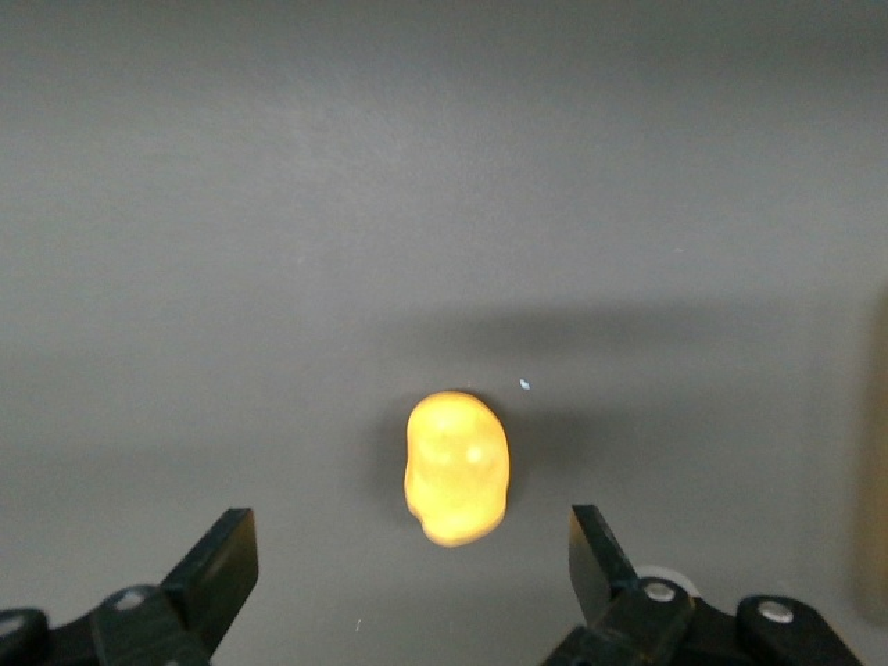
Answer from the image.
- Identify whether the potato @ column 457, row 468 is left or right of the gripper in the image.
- Right
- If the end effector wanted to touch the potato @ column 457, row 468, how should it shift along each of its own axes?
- Right 1.5 cm / down 2.3 cm / forward 13.9 cm
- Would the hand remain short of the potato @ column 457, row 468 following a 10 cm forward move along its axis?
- Yes
